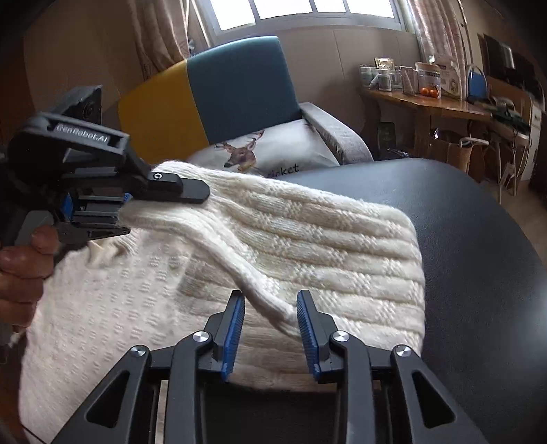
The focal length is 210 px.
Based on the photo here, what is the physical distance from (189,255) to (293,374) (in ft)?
0.54

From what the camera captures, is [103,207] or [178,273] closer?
[103,207]

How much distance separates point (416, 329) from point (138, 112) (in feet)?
3.47

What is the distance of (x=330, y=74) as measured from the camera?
0.87m

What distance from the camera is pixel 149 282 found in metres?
0.21

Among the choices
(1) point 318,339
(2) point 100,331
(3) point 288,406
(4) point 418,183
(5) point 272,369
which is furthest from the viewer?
(4) point 418,183

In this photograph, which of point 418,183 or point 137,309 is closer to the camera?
point 137,309

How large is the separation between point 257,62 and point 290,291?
0.84 meters

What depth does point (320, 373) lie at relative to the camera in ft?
0.19

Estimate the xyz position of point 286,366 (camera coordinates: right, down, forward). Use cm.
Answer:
(1.0, 10.3, 12.7)

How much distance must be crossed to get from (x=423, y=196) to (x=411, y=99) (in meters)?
0.64

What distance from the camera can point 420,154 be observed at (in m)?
0.67

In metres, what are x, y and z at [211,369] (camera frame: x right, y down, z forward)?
(-0.021, 0.049, 0.056)

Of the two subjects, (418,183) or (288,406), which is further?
(418,183)

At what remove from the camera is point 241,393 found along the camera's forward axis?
0.384 feet

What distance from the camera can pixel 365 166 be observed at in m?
0.31

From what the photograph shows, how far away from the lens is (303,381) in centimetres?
11.7

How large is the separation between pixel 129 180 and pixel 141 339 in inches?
6.28

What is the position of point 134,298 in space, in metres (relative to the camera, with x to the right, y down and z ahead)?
(-0.164, 0.087, 0.201)

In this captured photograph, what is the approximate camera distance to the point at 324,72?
0.87 metres

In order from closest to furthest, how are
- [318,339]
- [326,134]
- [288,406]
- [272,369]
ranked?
[318,339] → [288,406] → [272,369] → [326,134]

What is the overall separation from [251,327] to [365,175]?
0.26m

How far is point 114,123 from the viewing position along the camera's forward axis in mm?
709
